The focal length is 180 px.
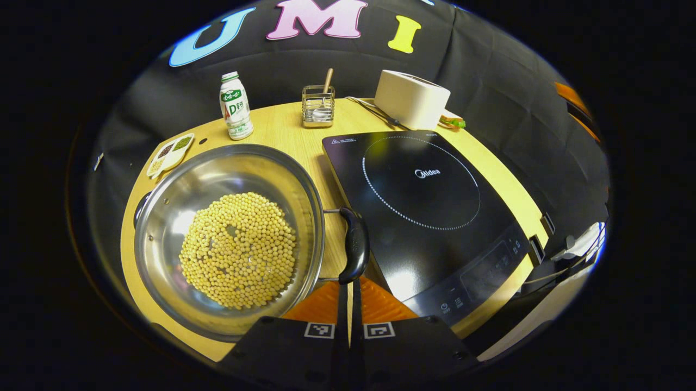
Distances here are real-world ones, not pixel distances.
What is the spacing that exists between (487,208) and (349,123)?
1.235 feet

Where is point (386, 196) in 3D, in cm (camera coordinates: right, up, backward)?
(4.5, 0.3, -19.5)

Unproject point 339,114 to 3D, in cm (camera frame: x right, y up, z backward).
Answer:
(-2.0, 26.7, -43.4)

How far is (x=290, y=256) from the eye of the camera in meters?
0.186

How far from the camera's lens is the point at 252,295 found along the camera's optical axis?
5.79 inches

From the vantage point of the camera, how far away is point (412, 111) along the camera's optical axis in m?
0.345

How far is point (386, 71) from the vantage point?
0.359 metres

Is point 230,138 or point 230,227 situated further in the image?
point 230,138

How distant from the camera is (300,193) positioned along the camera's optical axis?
194 millimetres

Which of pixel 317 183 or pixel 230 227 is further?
pixel 317 183

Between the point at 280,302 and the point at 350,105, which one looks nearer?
the point at 280,302

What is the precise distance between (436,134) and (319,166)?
24.6 cm

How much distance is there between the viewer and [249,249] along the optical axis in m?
0.184

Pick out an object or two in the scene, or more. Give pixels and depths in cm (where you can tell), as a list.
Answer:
- black induction cooktop (424, 201): 19.4 cm
- steel pot (163, 217)
- small milk bottle (235, 106): 26.5 cm
- spoon (328, 81): 34.4 cm
- white toaster (411, 98): 32.5 cm

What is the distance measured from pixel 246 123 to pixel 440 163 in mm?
412

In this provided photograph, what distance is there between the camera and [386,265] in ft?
0.483

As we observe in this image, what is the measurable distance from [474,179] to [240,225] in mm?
361

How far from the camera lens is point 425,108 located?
327 mm
